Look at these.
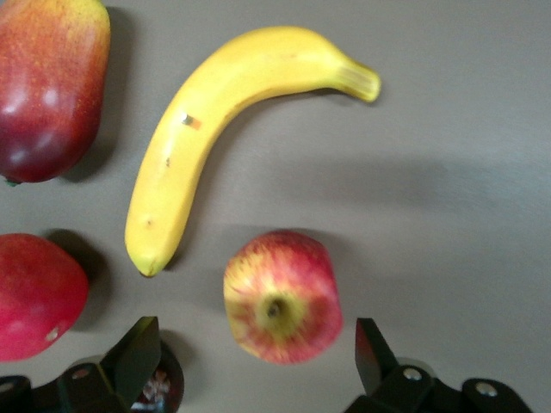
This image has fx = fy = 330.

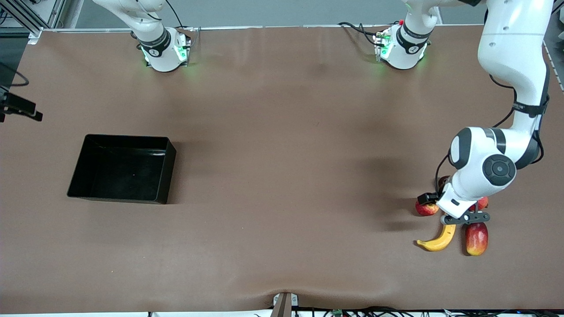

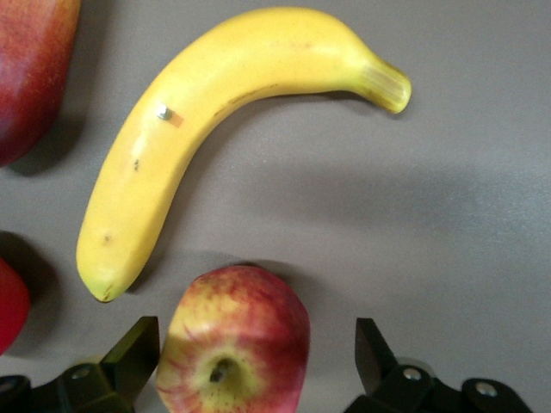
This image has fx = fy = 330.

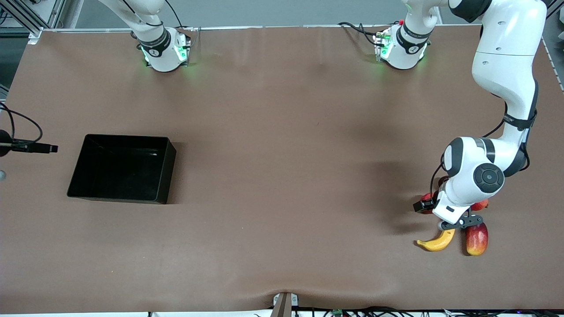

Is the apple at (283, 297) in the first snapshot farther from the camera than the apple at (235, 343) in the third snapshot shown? Yes
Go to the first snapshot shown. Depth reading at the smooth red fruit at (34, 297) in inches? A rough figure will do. 8 in
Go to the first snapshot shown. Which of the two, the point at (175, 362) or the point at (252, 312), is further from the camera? The point at (175, 362)
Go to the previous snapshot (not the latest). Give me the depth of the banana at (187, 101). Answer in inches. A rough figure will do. 6 in
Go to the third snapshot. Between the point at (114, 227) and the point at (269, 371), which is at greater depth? The point at (114, 227)
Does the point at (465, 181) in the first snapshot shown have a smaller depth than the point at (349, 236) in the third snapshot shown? No
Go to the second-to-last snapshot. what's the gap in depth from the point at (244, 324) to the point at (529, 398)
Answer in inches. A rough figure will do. 2 in
